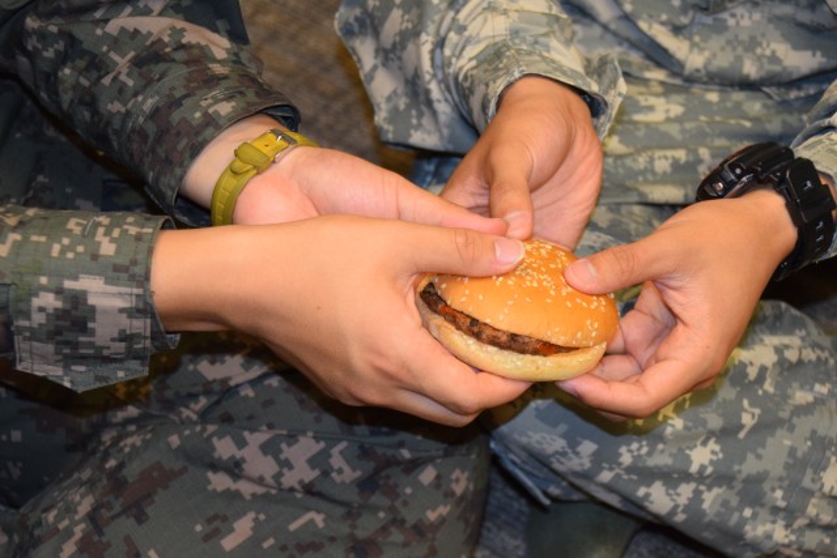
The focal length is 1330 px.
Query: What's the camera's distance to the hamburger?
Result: Its depth is about 0.644 meters.
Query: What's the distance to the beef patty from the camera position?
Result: The camera is 0.654 meters from the beef patty.
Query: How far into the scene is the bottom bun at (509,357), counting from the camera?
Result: It's roughly 0.646 meters from the lens.
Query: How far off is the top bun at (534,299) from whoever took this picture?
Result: It's about 0.646 meters away.
